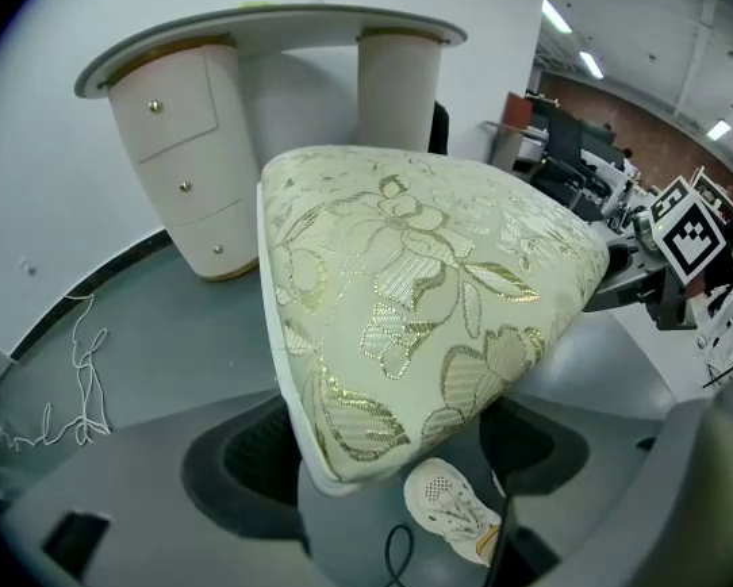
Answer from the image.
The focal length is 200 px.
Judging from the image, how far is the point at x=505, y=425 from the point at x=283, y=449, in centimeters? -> Roughly 11.2 cm.
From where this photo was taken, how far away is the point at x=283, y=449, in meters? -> Maybe 0.088 m.
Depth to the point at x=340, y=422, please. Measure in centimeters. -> 7.8 cm, roughly.
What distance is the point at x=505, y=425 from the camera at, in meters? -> 0.075 m.
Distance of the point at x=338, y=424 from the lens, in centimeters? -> 7.7 cm or so.
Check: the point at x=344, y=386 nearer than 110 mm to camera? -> Yes.
